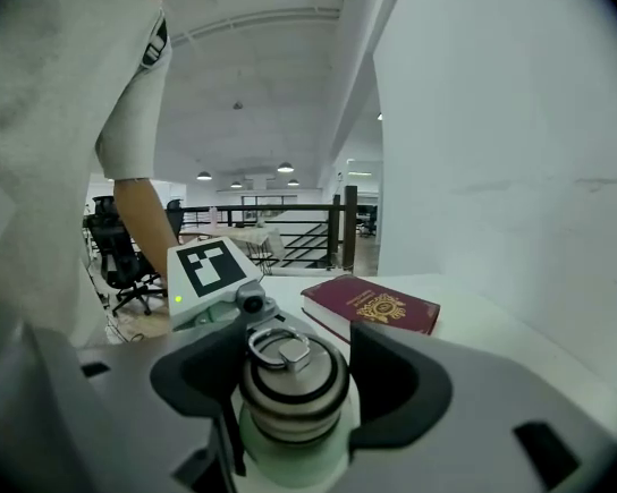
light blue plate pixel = can't see any light blue plate
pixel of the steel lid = (x=292, y=357)
